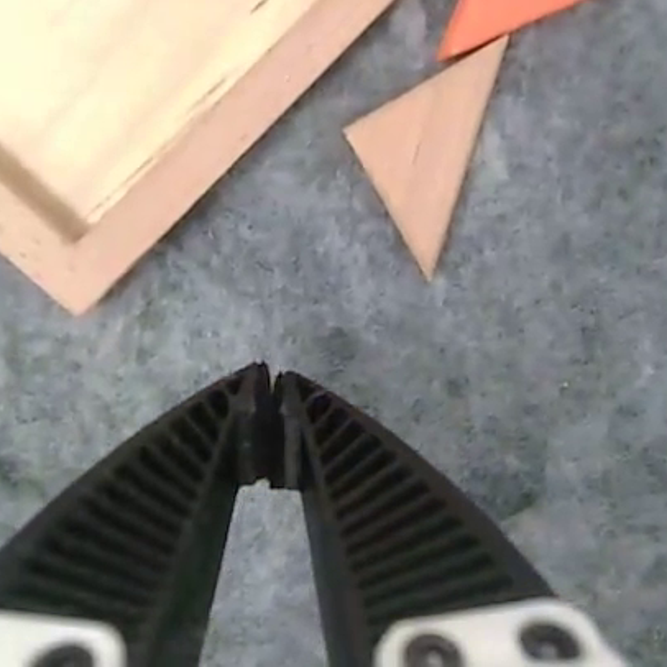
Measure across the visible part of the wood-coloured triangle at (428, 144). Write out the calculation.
Physical size ≈ 2.4 cm
Edge pixels: (355, 121), (470, 158)
Size in pixels = √((470 − 355)² + (158 − 121)²) = 121 px
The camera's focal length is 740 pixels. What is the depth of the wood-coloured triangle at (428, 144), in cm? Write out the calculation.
Distance from the camera = focal length × physical size ÷ size in pixels = 740 × 2.4 ÷ 121 = 14.7 cm
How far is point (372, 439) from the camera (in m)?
0.11
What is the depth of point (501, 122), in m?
0.15
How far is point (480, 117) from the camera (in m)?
0.14
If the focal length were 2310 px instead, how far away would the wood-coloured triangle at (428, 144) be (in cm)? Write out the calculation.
Distance from the camera = focal length × physical size ÷ size in pixels = 2310 × 2.4 ÷ 121 = 45.8 cm
